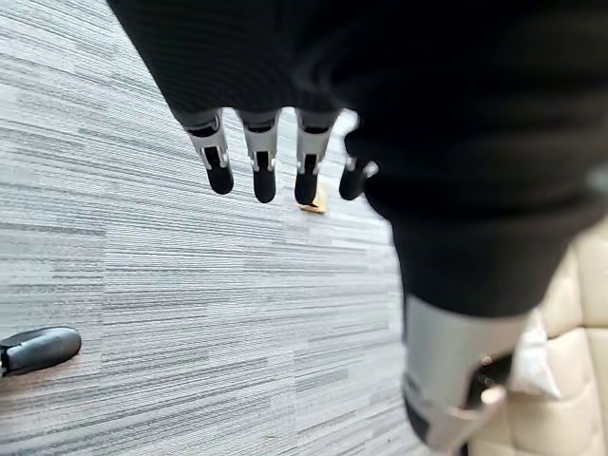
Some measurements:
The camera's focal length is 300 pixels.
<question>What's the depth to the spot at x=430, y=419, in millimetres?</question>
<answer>73 mm</answer>
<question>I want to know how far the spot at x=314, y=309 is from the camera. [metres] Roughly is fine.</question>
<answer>0.88 m</answer>
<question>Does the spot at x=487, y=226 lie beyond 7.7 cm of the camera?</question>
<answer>No</answer>
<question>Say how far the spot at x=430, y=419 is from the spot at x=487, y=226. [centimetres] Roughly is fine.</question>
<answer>5 cm</answer>
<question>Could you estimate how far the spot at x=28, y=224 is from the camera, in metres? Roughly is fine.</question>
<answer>0.51 m</answer>
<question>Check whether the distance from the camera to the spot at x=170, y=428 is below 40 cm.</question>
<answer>No</answer>
